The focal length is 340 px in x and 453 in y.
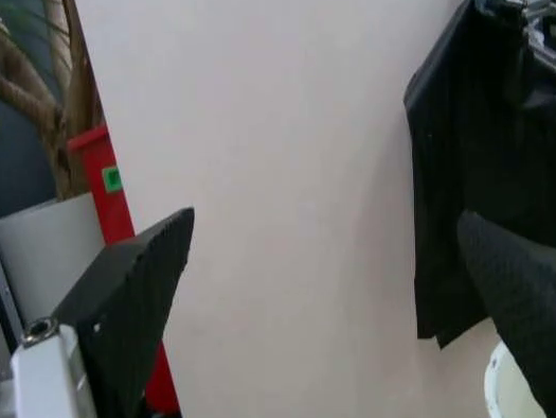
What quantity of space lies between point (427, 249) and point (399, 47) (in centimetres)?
22.5

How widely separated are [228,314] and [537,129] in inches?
20.22

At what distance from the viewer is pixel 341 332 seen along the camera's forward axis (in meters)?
0.586

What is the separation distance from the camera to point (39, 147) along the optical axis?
1022mm

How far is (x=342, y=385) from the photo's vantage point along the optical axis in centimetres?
60.1

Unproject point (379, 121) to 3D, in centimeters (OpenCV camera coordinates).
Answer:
(15.7, -10.0, 52.0)

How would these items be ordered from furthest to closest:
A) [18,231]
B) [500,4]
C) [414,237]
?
[18,231] > [414,237] > [500,4]

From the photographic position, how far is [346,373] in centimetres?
59.6

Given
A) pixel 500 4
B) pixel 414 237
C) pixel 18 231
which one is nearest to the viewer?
pixel 500 4

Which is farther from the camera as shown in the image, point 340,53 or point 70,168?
point 70,168

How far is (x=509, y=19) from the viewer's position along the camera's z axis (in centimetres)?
41.7

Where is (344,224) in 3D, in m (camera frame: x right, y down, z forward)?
(0.111, 0.019, 0.555)

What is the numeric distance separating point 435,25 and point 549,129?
18.3cm

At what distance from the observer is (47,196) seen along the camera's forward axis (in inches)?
40.90

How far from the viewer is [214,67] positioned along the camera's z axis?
548mm

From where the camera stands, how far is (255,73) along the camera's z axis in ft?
1.769

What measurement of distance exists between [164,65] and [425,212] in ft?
1.419

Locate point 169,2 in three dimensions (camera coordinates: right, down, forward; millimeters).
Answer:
(-165, -237, 544)

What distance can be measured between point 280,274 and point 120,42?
381 mm

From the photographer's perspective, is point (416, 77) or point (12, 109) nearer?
point (416, 77)

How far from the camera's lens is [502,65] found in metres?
0.435

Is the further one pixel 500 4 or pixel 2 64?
pixel 2 64

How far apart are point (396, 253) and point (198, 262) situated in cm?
33.6
